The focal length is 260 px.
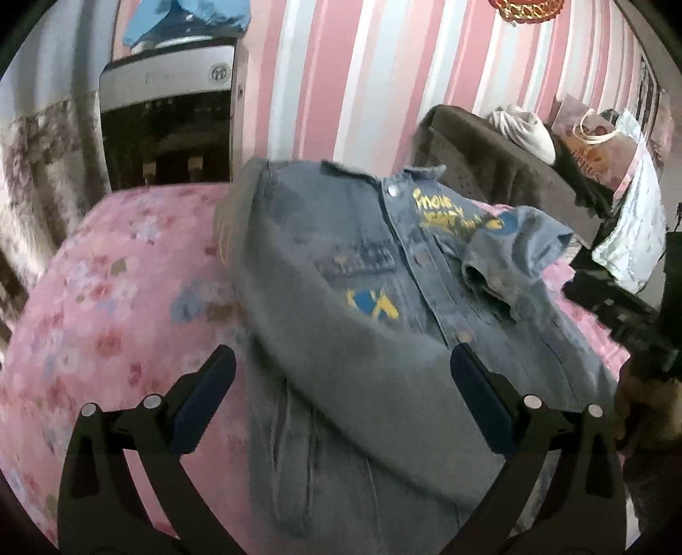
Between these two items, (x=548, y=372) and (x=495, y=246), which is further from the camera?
(x=495, y=246)

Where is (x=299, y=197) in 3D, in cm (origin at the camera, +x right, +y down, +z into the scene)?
(-5.1, -9.6, 31.6)

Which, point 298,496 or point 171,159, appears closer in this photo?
point 298,496

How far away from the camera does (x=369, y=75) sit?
704 millimetres

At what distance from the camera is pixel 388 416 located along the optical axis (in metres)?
0.144

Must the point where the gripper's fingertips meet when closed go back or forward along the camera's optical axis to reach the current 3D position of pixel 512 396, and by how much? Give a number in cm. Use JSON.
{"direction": "back", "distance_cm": 6.6}

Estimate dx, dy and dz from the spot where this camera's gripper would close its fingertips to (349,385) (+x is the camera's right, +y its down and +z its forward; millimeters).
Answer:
(5, 32, 18)

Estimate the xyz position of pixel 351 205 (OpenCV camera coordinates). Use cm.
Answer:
(1.5, -9.4, 35.4)

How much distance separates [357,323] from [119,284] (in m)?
0.275

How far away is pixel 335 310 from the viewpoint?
0.180 meters

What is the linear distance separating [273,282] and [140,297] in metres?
0.176

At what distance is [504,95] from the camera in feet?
2.562

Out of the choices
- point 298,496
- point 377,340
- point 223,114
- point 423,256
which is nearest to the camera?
point 298,496

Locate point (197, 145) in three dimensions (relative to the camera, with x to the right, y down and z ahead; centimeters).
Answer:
(-34.6, -31.1, 51.4)

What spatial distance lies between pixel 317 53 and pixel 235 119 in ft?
1.258

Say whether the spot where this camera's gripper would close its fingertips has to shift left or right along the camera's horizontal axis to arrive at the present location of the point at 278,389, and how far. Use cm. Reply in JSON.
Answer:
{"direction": "left", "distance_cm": 4.0}

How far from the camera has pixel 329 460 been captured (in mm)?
127

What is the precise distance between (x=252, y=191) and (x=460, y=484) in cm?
28.3

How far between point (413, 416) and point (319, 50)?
94.1cm

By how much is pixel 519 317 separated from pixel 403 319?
6.45 inches

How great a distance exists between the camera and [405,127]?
86.5cm

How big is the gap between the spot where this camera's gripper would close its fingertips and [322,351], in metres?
0.031

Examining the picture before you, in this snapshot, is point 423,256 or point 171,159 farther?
point 171,159

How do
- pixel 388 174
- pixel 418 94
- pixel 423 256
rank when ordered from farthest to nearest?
pixel 388 174 > pixel 418 94 > pixel 423 256

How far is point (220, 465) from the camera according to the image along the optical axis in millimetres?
134

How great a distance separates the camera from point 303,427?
137 mm

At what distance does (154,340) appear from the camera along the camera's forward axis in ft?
0.636
